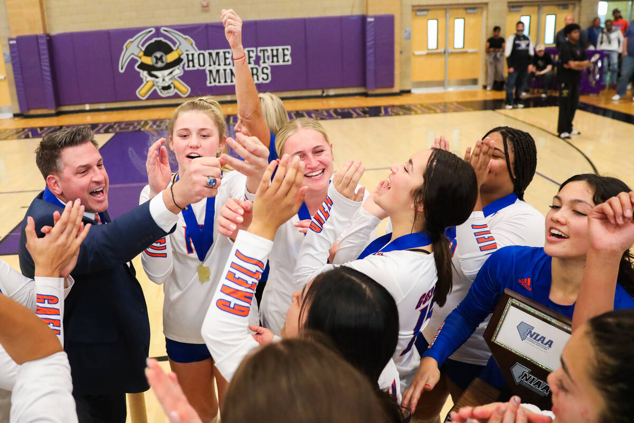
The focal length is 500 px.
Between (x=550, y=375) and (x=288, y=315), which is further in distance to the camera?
(x=288, y=315)

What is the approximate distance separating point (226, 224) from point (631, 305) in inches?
55.8

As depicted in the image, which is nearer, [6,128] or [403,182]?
[403,182]

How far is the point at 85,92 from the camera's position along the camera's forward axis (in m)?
15.2

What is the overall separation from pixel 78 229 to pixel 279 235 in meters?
0.92

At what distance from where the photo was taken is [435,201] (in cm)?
193

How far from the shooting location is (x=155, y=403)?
338 centimetres

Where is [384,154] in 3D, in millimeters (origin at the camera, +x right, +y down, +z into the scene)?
(1270, -1062, 9398)

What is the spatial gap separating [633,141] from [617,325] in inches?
401

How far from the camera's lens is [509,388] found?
1778 millimetres

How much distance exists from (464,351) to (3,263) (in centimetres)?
199

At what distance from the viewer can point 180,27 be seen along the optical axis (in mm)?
14898

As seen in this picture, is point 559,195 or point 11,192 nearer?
point 559,195

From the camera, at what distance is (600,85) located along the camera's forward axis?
621 inches

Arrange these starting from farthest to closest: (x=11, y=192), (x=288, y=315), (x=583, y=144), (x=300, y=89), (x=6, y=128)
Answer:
(x=300, y=89)
(x=6, y=128)
(x=583, y=144)
(x=11, y=192)
(x=288, y=315)

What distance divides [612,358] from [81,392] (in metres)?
2.07

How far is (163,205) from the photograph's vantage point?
75.0 inches

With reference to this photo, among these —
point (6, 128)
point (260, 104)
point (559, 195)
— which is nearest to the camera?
point (559, 195)

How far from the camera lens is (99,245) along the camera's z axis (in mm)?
1924

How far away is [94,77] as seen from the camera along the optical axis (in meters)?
15.1

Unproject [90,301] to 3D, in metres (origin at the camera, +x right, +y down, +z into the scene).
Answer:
(-0.97, 0.39, 2.16)

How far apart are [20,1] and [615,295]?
16.8 meters

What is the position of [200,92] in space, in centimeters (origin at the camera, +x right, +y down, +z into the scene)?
(-355, -363, 1530)
